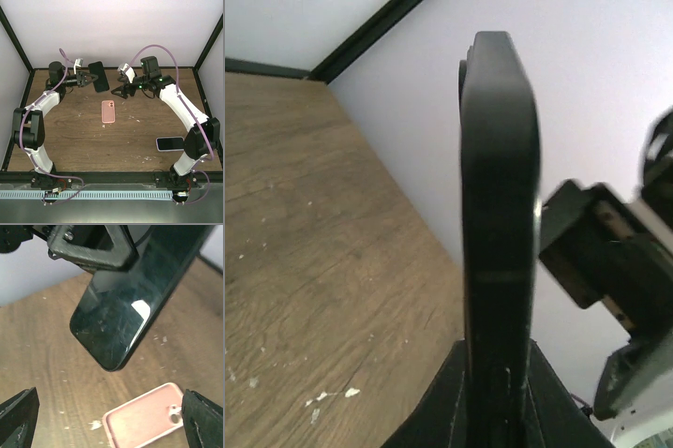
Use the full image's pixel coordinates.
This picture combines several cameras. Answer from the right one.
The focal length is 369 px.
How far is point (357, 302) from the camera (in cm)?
47.5
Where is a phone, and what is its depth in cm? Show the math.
Position in the image: (500, 234)
Opposite edges: (462, 241), (538, 239)
Size in pixels = √((538 - 462)² + (241 - 239)²) = 76 px
Real size ≈ 1.0 cm
Depth = focal length · real size / size in pixels = 369 · 1.0 / 76 = 4.9 cm
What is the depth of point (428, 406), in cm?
6.1
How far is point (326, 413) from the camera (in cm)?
35.8
